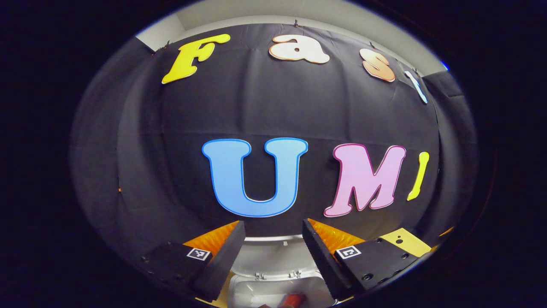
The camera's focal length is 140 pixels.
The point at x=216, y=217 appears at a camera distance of 48.8 cm.
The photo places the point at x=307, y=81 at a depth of 40.7 cm.
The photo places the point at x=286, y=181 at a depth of 44.0 cm.
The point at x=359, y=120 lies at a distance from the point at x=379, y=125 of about 10.1 cm.
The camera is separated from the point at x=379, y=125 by 39.8 cm.
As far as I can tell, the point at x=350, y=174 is 42.1 cm from the camera.
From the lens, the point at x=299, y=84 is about 41.0 cm away.
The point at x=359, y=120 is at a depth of 40.5 cm.
